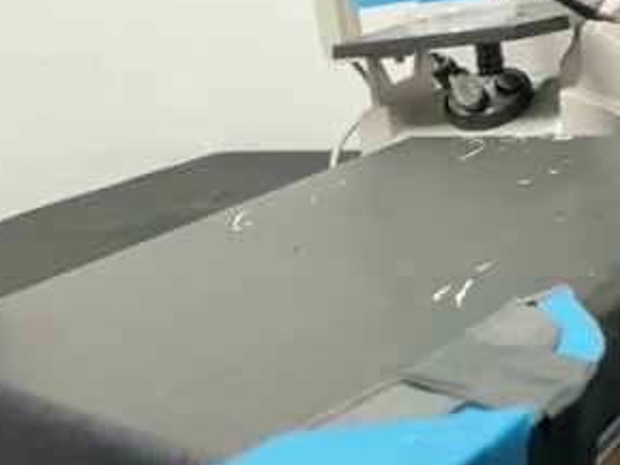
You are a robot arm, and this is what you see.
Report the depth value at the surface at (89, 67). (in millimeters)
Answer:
Approximately 1245 millimeters.
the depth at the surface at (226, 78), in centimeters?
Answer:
Close to 128.4 centimeters.
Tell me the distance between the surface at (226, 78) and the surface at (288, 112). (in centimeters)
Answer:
Just about 11.2 centimeters.
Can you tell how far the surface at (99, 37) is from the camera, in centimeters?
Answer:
Somewhere near 125.2 centimeters.
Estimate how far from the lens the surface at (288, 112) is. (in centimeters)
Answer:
The surface at (288, 112) sits about 122.7 centimeters away.
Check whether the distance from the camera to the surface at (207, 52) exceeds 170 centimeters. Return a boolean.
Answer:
False
